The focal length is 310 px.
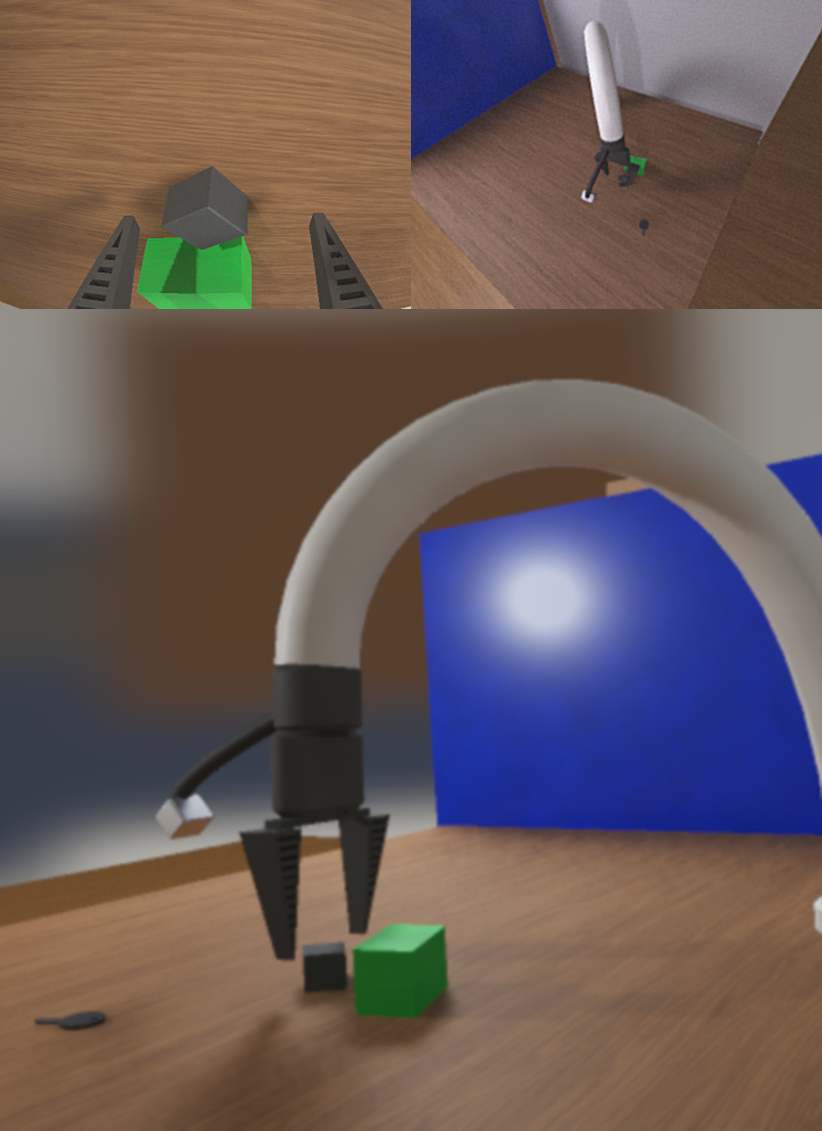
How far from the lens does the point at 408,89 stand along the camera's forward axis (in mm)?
104

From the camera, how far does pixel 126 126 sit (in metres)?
0.134

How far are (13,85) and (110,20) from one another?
64 millimetres

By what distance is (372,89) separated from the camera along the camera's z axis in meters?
0.107

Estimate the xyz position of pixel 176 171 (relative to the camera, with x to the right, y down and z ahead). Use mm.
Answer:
(-14, 8, 152)

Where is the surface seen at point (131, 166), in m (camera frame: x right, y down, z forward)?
(-0.037, 0.006, 0.153)

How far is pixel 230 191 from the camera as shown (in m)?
0.148

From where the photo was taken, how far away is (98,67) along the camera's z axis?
113 millimetres

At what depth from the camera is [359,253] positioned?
203 millimetres

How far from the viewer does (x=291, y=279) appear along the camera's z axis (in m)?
0.240

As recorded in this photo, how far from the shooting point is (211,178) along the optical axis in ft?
0.458

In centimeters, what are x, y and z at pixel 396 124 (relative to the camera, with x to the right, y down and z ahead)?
(8.4, -1.2, 11.8)

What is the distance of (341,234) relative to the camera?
0.601 ft

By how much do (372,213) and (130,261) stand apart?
140 millimetres
